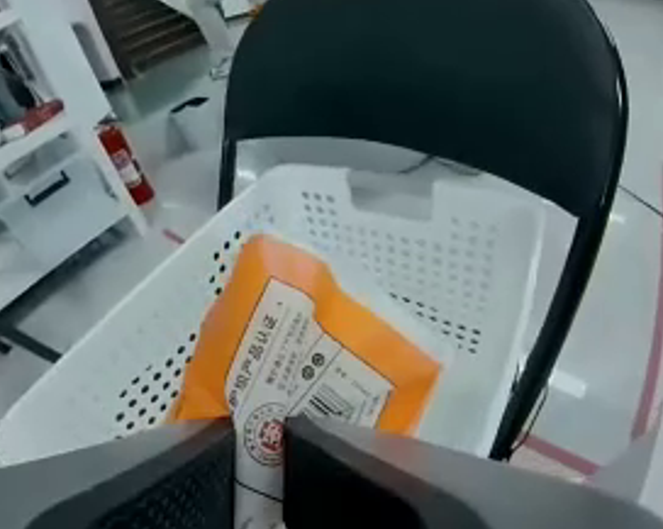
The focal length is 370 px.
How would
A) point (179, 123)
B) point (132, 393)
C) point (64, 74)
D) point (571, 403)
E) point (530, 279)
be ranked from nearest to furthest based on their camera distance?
point (530, 279)
point (132, 393)
point (571, 403)
point (64, 74)
point (179, 123)

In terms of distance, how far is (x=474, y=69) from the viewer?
27.3 centimetres

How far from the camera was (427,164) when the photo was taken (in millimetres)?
1405

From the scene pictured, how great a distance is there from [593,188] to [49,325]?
62.51 inches

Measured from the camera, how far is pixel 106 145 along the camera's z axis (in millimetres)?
1394

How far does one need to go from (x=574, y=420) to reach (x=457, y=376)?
21.00 inches

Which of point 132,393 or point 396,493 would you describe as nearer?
point 396,493

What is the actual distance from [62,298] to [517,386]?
1.57m

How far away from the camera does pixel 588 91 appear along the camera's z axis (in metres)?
0.22

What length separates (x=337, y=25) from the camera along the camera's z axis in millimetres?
331

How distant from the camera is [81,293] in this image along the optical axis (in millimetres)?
1256

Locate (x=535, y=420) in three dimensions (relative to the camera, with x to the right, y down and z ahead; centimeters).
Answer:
(42.9, 32.4, 71.8)

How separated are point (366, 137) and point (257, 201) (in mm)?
128

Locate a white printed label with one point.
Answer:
[301, 359]

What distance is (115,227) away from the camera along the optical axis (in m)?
1.55

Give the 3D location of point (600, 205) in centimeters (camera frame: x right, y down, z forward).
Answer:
(19.5, -3.8, 24.1)

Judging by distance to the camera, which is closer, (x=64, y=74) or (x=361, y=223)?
(x=361, y=223)

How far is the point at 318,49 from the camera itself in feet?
1.16
